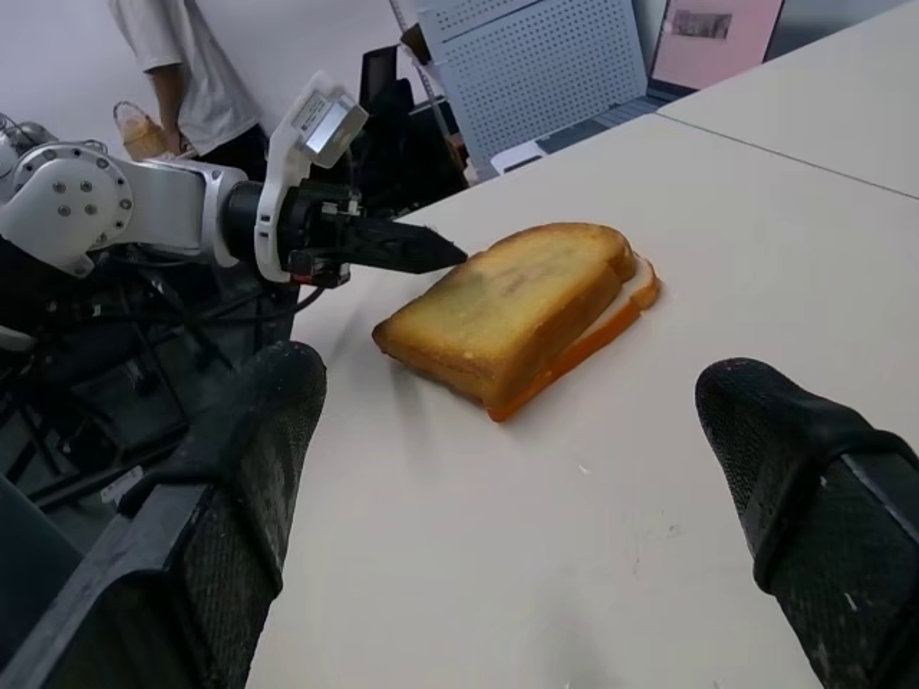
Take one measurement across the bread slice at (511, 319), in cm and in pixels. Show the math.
Physical size ≈ 13.9 cm
Edges: (433, 377), (623, 238)
Size in the image = √((623 - 433)² + (377 - 238)²) = 235 px
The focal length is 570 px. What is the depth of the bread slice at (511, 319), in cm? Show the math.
Distance = focal length × physical size / size in the image = 570 × 13.9 / 235 = 33.7 cm
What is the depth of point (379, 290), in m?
0.444
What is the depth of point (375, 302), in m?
0.429
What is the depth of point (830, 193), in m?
0.336
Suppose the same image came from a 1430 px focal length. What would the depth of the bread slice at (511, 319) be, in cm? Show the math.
Distance = focal length × physical size / size in the image = 1430 × 13.9 / 235 = 84.6 cm
